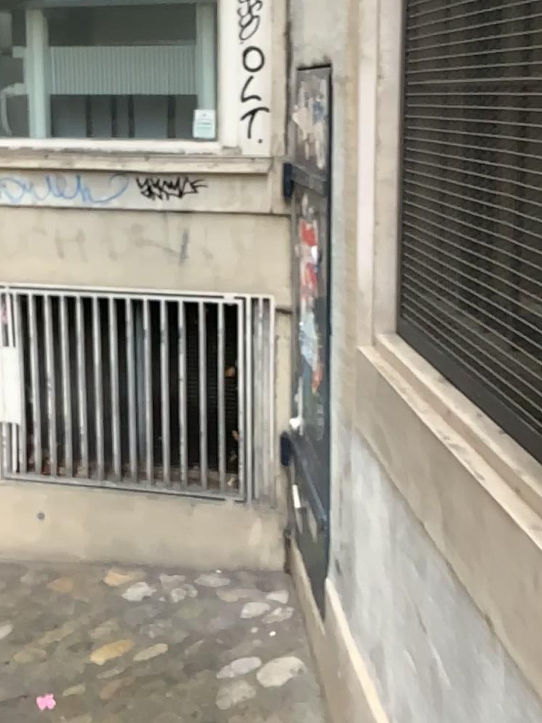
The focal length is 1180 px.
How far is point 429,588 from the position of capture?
172 cm

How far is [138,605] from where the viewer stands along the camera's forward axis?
10.6 ft

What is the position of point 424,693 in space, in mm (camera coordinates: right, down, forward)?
(225, 487, 1778)

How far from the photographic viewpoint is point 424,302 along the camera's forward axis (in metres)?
1.99

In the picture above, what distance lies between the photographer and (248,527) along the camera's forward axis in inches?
137

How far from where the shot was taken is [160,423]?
3.40 meters

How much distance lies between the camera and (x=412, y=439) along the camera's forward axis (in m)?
1.79

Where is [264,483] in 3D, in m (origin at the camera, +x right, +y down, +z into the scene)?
(-0.02, 0.35, 3.37)

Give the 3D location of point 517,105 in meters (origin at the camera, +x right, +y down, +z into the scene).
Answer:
(0.31, -0.33, 1.50)

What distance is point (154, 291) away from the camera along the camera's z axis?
10.8 feet

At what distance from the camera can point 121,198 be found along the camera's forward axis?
326 cm

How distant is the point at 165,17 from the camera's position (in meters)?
3.23
